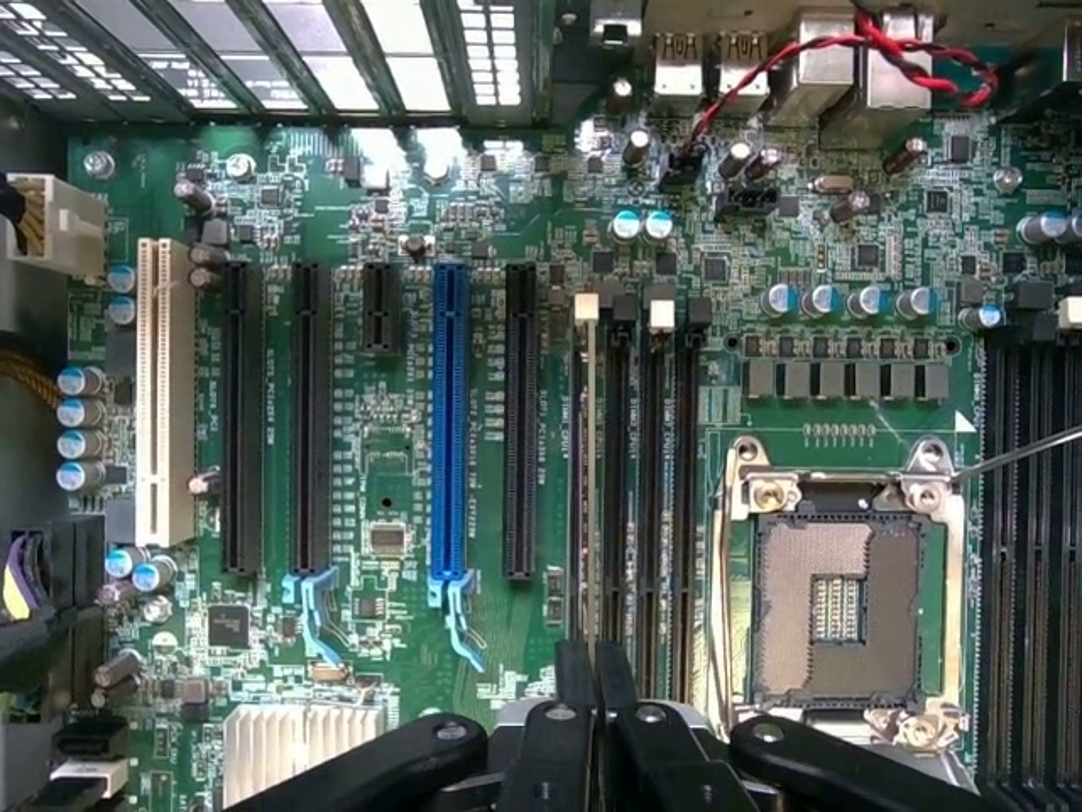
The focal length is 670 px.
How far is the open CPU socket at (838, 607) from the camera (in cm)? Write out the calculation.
Actual size ≈ 7.7 cm
Edge pixels: (712, 607), (962, 607)
Size in the image = 962 − 712 = 250 px
Distance = focal length × actual size ÷ size in the image = 670 × 7.7 ÷ 250 = 20.6 cm
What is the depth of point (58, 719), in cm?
19.5
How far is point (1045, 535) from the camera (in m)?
0.201
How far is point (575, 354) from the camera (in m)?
0.201
